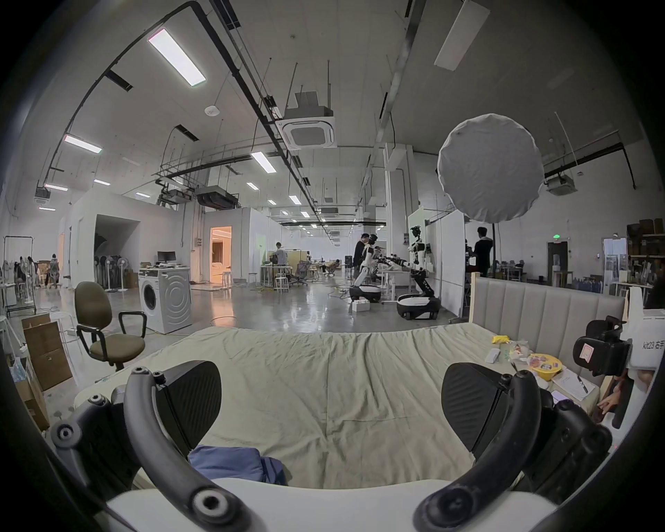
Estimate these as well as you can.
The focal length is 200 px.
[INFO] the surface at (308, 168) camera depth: 24.6 ft
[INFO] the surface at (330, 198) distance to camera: 26.2 ft
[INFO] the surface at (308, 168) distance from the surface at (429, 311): 23.5 ft
